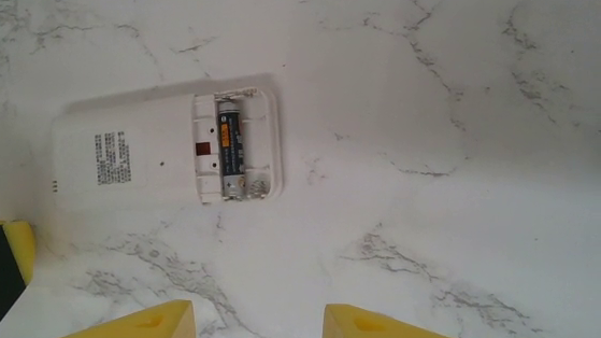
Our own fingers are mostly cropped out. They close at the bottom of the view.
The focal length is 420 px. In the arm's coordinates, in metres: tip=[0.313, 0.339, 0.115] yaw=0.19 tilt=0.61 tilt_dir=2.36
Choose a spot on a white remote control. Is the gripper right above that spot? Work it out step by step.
White remote control: pixel (128, 156)
Going straight down, the gripper lands at: (344, 256)
Gap right in the picture ≈ -0.101 m
Gap up in the picture ≈ 0.045 m
Picture right, in the arm's axes = (cos(yaw), sin(yaw)) = (cos(0.19), sin(0.19)) = (0.982, 0.189)
Picture up, in the arm's axes = (-sin(yaw), cos(yaw)) = (-0.189, 0.982)
Move = gap right × picture right + gap up × picture up = -0.101 × (0.982, 0.189) + 0.045 × (-0.189, 0.982) = (-0.108, 0.025) m
New position = tip + move = (0.313, 0.339) + (-0.108, 0.025) = (0.205, 0.364) m
Length of the move = √((-0.108)² + 0.025²) = 0.111 m
Lined up (within 0.02 m)? 0.111 ≥ 0.02, so no
